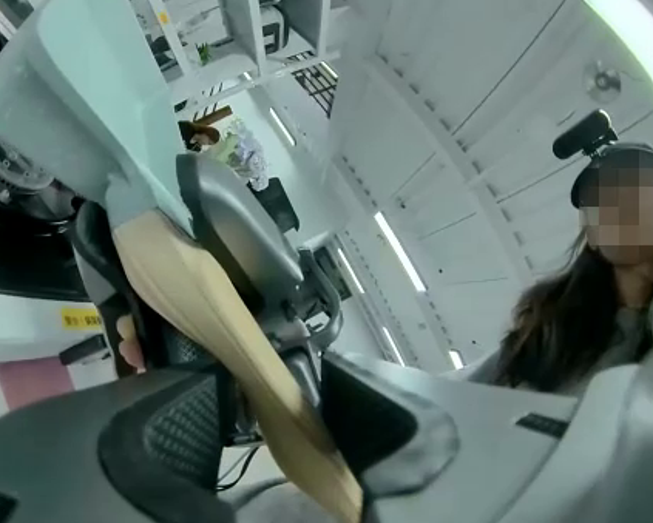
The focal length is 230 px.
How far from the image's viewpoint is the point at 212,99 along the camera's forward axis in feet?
3.507

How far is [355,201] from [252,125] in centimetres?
275.9

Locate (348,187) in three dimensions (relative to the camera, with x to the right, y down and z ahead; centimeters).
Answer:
(41.0, -132.0, 409.0)

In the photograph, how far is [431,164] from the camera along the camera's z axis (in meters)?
2.382

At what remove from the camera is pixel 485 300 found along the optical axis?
8.825 feet

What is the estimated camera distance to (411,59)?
1.723m

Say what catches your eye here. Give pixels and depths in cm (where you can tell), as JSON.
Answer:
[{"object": "handle", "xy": [236, 343], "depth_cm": 8.1}, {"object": "pan", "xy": [74, 65]}]

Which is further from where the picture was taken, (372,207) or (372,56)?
(372,207)

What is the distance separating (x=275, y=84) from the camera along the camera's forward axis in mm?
4049

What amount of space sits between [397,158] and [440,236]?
1.129 meters

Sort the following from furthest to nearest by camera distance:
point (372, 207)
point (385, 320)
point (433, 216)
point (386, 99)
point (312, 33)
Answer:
point (385, 320) → point (372, 207) → point (433, 216) → point (386, 99) → point (312, 33)

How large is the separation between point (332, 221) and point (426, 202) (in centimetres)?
229.0

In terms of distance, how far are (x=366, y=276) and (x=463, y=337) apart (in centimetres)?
243.7

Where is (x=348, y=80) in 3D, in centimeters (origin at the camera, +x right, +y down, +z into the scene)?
(33.4, -211.4, 233.8)

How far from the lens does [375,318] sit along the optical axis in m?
5.408

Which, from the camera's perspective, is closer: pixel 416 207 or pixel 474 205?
pixel 474 205

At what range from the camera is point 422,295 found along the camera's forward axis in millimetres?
3933

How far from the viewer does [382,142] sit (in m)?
2.863
